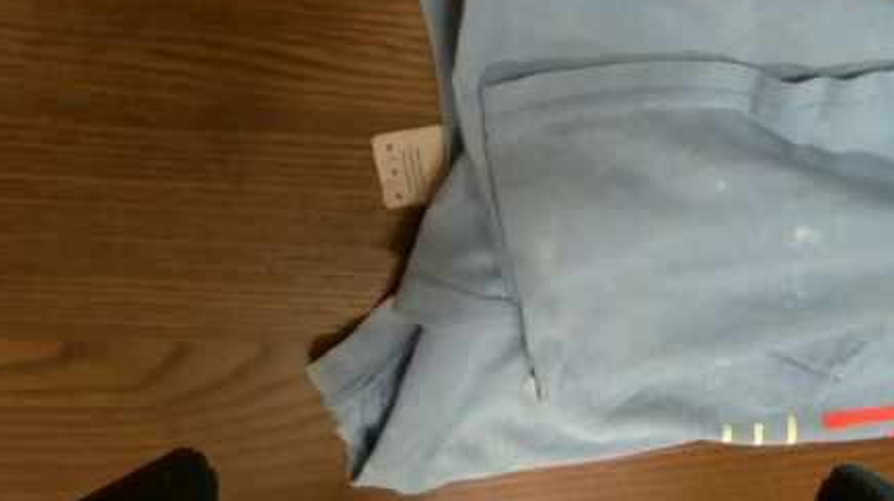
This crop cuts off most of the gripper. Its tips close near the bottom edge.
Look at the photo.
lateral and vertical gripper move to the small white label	left 36 mm, then up 5 mm
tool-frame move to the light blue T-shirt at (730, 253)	right 73 mm, then down 29 mm, then forward 136 mm
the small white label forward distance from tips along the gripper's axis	144 mm
